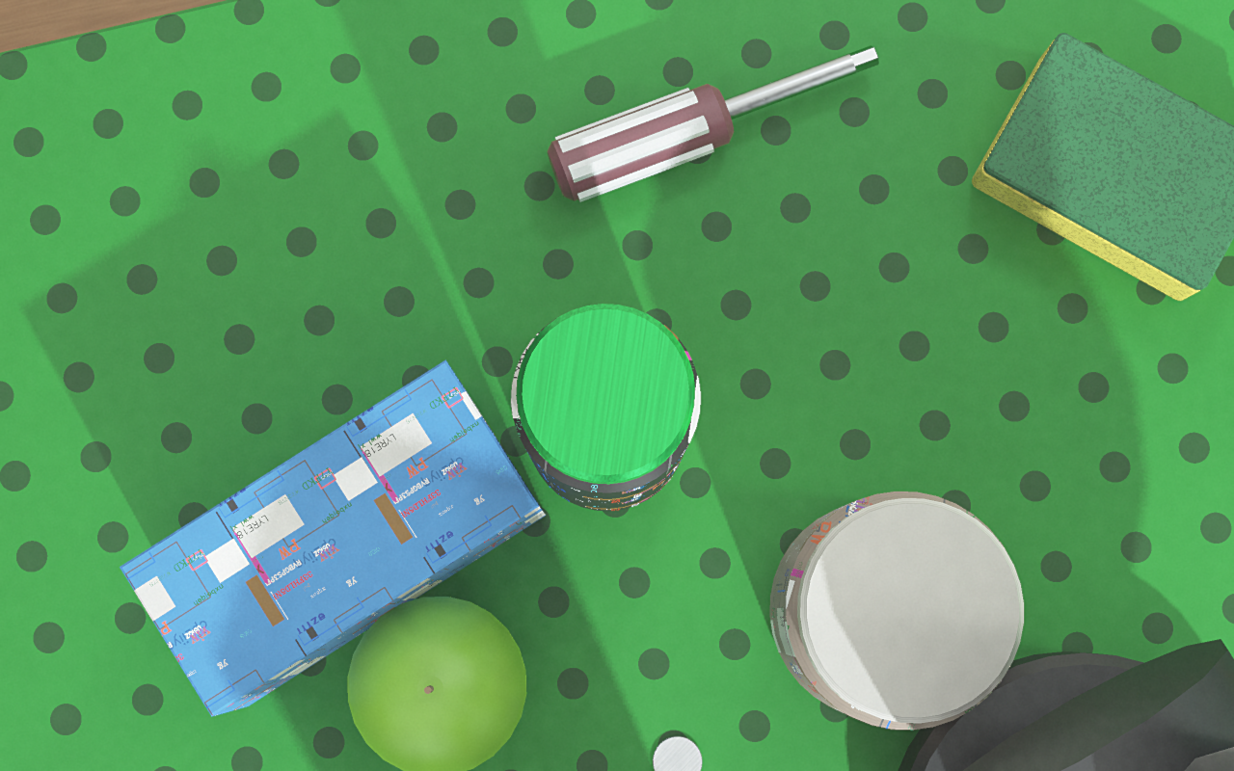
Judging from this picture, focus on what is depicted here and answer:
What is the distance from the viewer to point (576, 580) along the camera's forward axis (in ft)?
2.567

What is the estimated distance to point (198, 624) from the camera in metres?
0.708

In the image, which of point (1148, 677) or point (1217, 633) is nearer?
point (1148, 677)

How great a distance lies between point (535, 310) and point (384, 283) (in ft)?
0.196

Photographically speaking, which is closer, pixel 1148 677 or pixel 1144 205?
pixel 1148 677

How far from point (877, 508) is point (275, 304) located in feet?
0.835

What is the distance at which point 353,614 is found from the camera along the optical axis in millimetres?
708

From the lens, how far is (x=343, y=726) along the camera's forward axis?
2.547 feet

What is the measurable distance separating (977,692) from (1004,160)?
0.207m

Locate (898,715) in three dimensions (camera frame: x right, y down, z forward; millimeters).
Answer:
(94, 110, 680)

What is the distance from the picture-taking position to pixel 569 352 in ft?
2.089

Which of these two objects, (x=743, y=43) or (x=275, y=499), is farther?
(x=743, y=43)

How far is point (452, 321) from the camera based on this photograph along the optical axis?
0.793 m

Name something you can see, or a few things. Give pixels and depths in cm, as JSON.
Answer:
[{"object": "box", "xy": [332, 542], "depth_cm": 71.1}, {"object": "screwdriver", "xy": [675, 129], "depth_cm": 77.5}]

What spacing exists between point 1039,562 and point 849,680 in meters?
0.136

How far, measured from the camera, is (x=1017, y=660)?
2.524ft

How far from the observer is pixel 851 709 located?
2.291 feet

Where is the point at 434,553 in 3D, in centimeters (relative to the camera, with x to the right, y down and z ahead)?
(-6.3, 5.8, 71.1)
